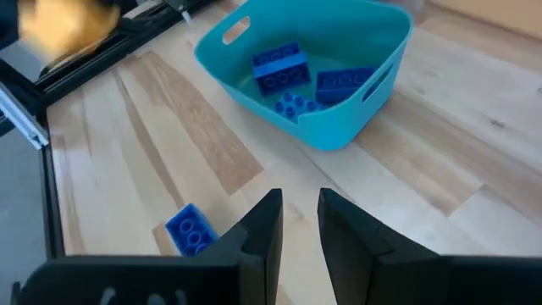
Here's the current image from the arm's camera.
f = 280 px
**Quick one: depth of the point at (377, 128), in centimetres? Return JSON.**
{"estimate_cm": 27.9}

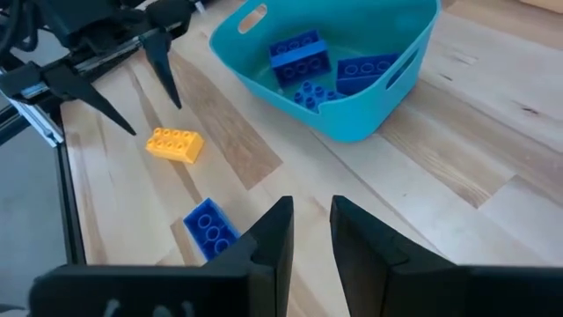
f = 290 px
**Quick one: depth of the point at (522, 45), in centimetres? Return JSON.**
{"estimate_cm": 27.4}

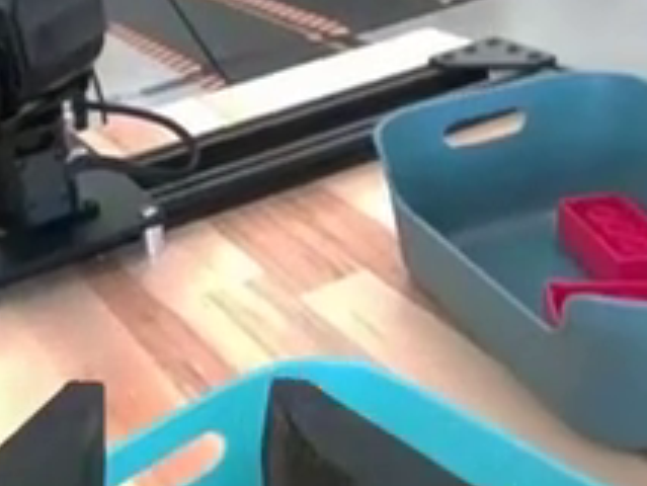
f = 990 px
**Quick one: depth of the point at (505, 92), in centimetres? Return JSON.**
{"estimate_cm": 54.4}

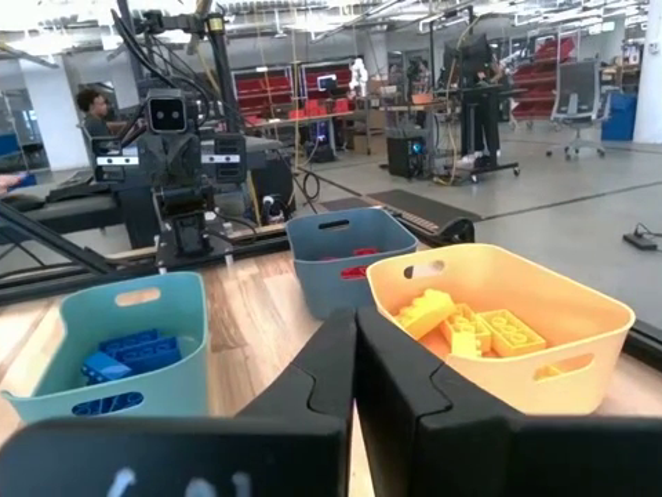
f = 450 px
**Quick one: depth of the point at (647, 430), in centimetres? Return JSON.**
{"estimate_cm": 3.6}

